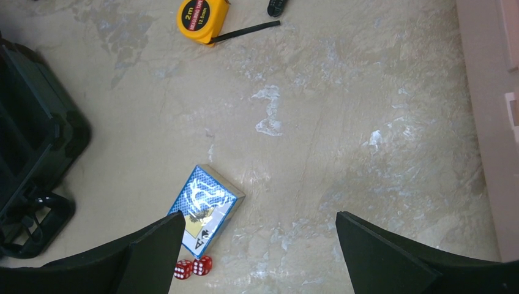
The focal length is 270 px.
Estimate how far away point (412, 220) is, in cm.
25.5
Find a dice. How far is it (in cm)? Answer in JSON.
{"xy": [184, 264], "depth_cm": 32.6}
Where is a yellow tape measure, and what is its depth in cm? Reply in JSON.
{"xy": [202, 13], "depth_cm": 31.3}
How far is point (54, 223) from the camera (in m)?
0.390
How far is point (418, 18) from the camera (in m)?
0.257
